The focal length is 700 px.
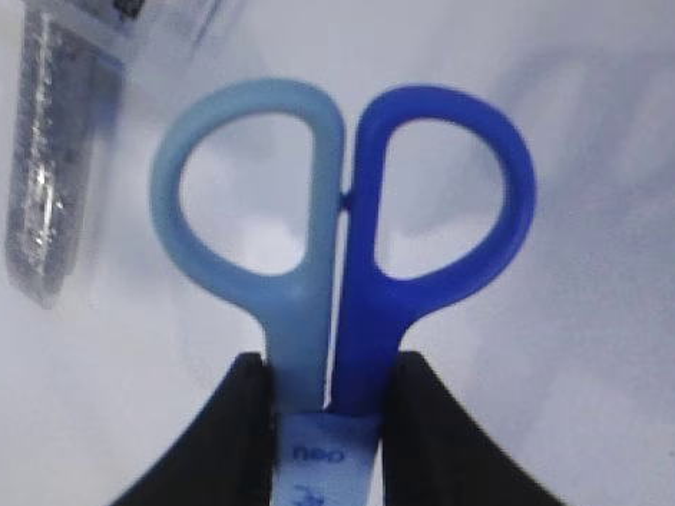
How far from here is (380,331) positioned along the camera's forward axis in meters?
0.108

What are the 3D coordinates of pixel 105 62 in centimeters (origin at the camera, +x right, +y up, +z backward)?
(-5.0, 4.1, -15.2)

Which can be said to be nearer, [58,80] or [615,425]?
[58,80]

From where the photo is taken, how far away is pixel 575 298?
0.176 m

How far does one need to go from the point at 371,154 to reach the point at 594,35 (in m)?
0.079

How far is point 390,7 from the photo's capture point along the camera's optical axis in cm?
14.7

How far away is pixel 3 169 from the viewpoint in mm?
162

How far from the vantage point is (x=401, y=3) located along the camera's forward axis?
14.7 cm

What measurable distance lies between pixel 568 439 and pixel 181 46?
5.54 inches

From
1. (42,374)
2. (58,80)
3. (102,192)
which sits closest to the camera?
(58,80)

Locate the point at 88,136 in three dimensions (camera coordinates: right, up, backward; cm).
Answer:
(-5.5, 2.6, -15.5)

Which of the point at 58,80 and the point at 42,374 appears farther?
the point at 42,374

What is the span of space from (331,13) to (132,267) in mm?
77

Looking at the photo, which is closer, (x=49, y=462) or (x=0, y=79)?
(x=0, y=79)

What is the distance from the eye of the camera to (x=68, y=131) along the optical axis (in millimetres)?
149

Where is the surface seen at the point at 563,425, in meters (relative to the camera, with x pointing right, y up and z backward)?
(0.060, -0.046, -0.191)

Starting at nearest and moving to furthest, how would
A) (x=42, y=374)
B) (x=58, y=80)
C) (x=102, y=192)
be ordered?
(x=58, y=80)
(x=102, y=192)
(x=42, y=374)

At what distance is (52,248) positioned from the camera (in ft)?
0.526

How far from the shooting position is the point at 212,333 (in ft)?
0.590

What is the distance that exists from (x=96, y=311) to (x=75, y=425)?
3.5 cm

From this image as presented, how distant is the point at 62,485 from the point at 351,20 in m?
0.147

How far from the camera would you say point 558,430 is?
0.628 feet

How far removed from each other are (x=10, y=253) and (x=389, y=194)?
8.8 cm
